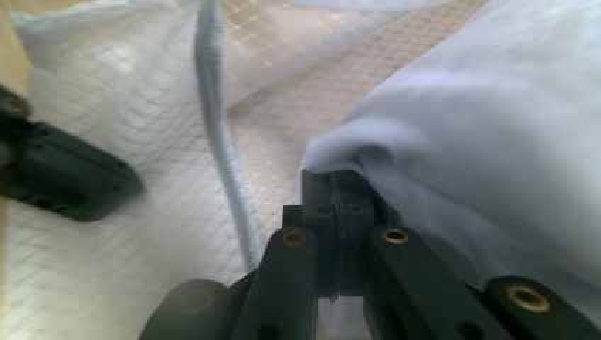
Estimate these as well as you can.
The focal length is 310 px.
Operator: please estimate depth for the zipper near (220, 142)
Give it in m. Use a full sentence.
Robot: The zipper near (220, 142) is at a depth of 0.140 m.
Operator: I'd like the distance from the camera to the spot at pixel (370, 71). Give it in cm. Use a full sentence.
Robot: The z-distance from the camera to the spot at pixel (370, 71) is 16.1 cm.
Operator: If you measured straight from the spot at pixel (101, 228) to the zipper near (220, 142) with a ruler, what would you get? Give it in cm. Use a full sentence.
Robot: The spot at pixel (101, 228) and the zipper near (220, 142) sit about 6.0 cm from each other.
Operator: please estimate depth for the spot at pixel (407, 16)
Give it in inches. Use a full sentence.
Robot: The z-distance from the camera to the spot at pixel (407, 16) is 6.8 in.
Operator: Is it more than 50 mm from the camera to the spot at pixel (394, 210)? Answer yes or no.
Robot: yes
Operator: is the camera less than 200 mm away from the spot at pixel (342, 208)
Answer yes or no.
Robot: yes
